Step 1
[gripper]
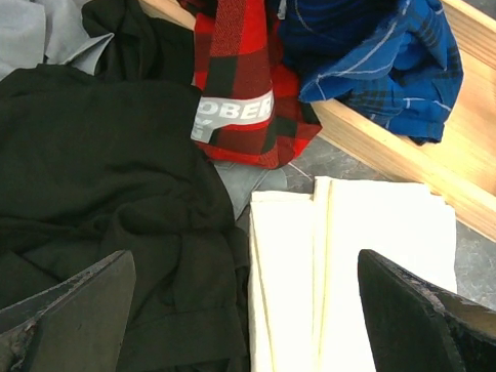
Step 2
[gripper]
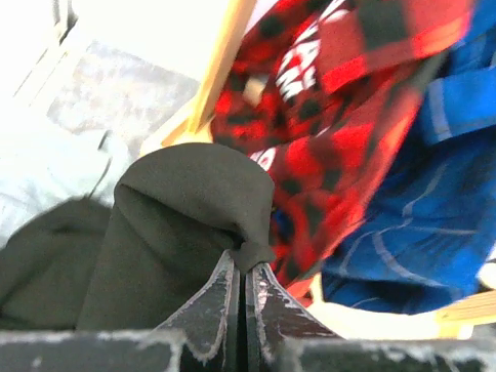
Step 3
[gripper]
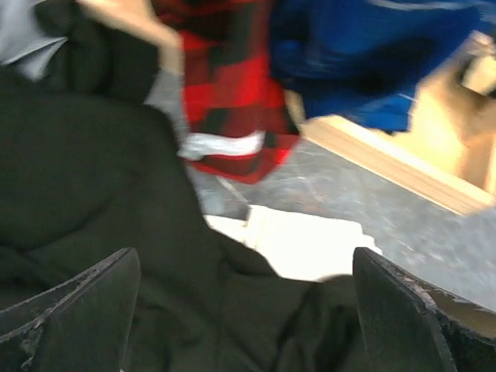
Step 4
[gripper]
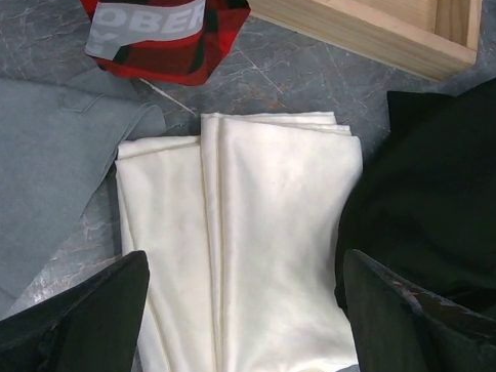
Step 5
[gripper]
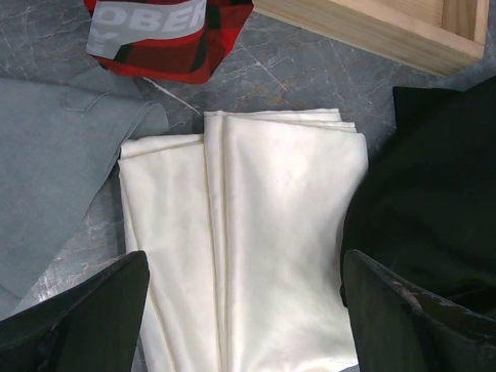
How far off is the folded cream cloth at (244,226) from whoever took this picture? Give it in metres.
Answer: 0.334 meters
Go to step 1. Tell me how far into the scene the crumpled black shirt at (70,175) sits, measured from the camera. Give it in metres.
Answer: 0.335 meters
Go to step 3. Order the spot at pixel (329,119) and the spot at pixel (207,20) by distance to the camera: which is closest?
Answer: the spot at pixel (207,20)
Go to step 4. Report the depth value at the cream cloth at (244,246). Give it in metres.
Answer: 0.338 meters
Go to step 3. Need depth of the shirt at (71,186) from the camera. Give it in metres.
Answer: 0.362 meters
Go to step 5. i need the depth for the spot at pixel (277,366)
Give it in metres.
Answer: 0.335 meters
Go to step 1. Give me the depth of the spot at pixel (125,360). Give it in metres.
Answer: 0.311 meters
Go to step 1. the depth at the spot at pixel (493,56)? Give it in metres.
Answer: 0.520 meters
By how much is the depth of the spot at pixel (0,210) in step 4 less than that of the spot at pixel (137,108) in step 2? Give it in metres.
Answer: 0.358 meters
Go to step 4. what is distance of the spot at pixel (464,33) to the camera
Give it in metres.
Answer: 0.418 meters
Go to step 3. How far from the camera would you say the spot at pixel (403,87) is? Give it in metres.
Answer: 0.227 meters
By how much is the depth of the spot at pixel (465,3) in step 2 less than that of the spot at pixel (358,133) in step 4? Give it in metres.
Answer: 0.164 meters
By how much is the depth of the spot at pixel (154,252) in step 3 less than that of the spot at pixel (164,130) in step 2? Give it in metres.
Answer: 0.206 meters
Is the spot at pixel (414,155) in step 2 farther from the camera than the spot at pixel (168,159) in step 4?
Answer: yes
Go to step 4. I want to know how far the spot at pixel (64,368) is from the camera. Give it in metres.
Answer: 0.079 meters
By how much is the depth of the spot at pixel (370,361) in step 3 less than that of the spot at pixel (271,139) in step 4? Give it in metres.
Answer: 0.227 meters
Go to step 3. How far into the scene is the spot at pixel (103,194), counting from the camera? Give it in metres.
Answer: 0.370 meters
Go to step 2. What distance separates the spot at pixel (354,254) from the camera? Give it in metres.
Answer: 0.368 meters
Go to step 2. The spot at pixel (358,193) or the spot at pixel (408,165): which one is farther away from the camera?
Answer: the spot at pixel (408,165)
